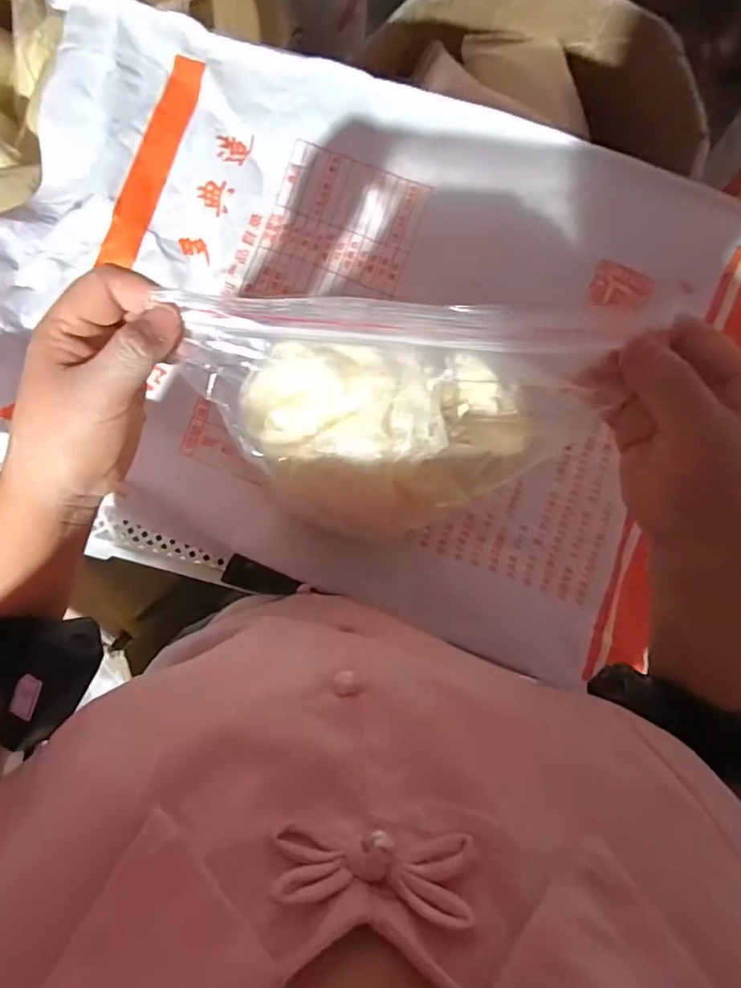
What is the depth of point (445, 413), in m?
0.241
